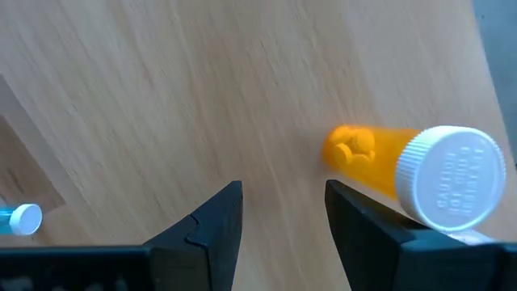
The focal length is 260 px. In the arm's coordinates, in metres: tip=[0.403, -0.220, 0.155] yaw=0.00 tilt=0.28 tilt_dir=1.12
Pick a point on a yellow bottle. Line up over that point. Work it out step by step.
Yellow bottle: pixel (433, 166)
Going straight down, the gripper lands at: (282, 183)
Offset right in the image ~ 0.022 m
Offset up in the image ~ 0.019 m
Image right, in the arm's axes = (cos(yaw), sin(yaw)) = (cos(0.00), sin(0.00)) = (1.000, 0.000)
Image up, in the arm's axes = (-sin(yaw), cos(yaw)) = (0.000, 1.000)
Move = offset right * image right + offset up * image up = 0.022 * (1.000, 0.000) + 0.019 * (0.000, 1.000) = (0.022, 0.019) m
Target = tip + move = (0.403, -0.220) + (0.022, 0.019) = (0.425, -0.201) m
Distance to move = sqrt(0.022**2 + 0.019**2) = 0.029 m
Lined up to begin with (within 0.02 m)? 0.029 >= 0.02, so no
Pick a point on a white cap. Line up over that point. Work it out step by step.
White cap: pixel (451, 170)
Going straight down, the gripper lands at: (282, 183)
Offset right in the image ~ 0.027 m
Offset up in the image ~ 0.018 m
Image right, in the arm's axes = (cos(yaw), sin(yaw)) = (cos(0.00), sin(0.00)) = (1.000, 0.000)
Image up, in the arm's axes = (-sin(yaw), cos(yaw)) = (0.000, 1.000)
Move = offset right * image right + offset up * image up = 0.027 * (1.000, 0.000) + 0.018 * (0.000, 1.000) = (0.027, 0.018) m
Target = tip + move = (0.403, -0.220) + (0.027, 0.018) = (0.430, -0.202) m
Distance to move = sqrt(0.027**2 + 0.018**2) = 0.032 m
Lined up to begin with (within 0.02 m)? 0.032 >= 0.02, so no
